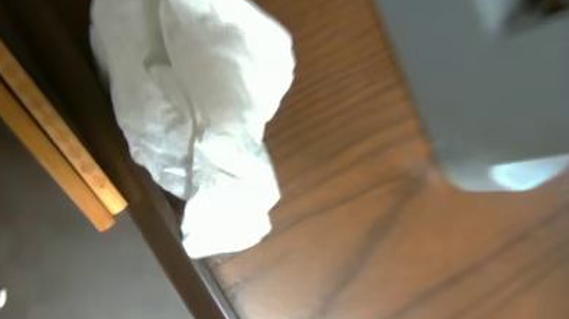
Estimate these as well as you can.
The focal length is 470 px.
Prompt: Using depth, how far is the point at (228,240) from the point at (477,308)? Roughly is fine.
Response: 15 centimetres.

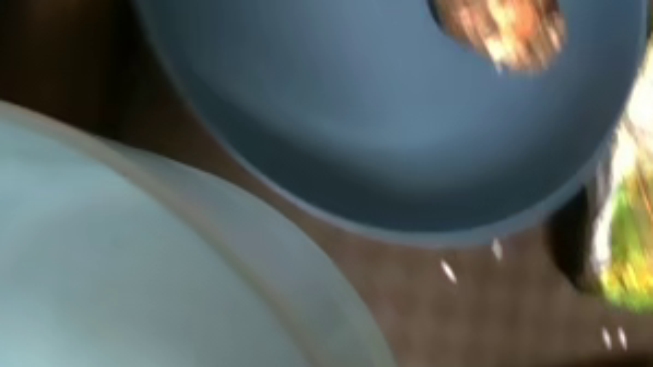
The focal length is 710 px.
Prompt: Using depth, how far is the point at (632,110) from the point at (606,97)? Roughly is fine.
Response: 3 centimetres.

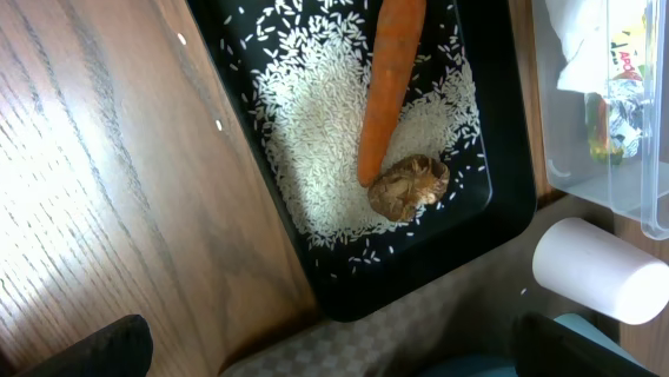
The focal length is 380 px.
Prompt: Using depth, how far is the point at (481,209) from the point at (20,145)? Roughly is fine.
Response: 33 centimetres.

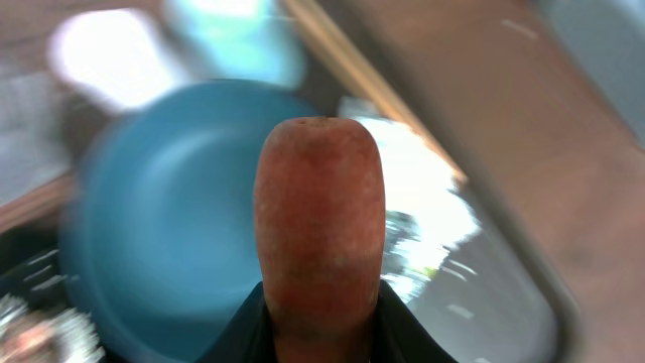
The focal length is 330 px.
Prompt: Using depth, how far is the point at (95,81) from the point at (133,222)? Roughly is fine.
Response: 16 centimetres.

